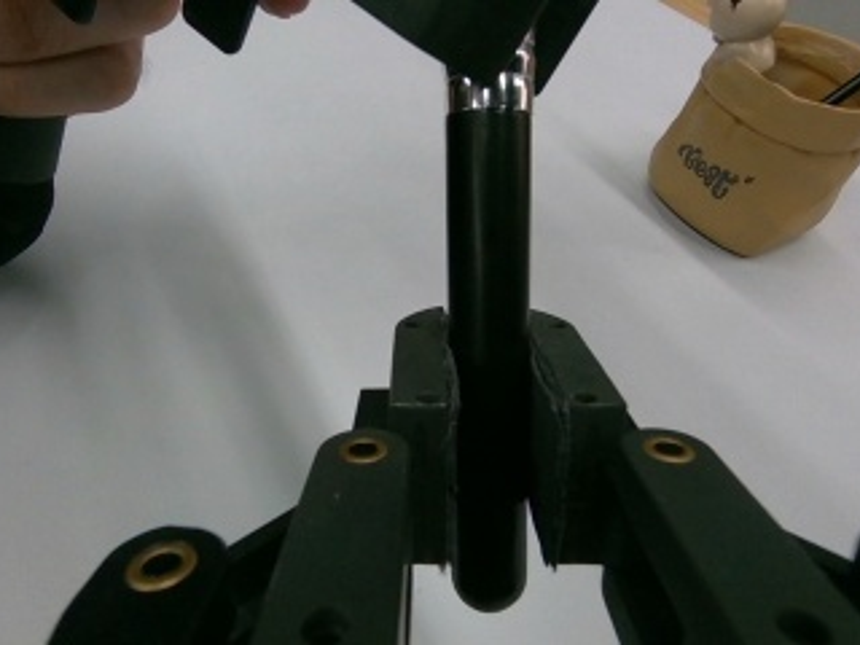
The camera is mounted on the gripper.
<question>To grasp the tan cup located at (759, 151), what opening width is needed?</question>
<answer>~0.075 meters</answer>
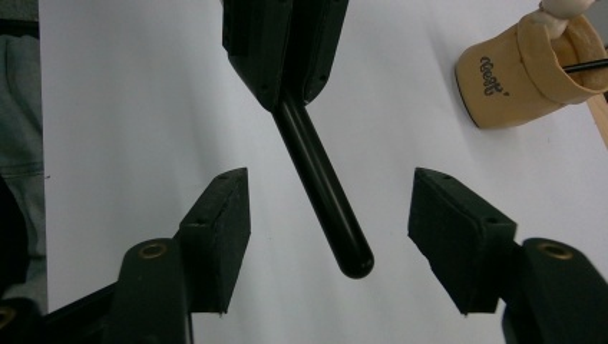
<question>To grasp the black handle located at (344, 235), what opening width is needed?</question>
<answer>~0.011 meters</answer>
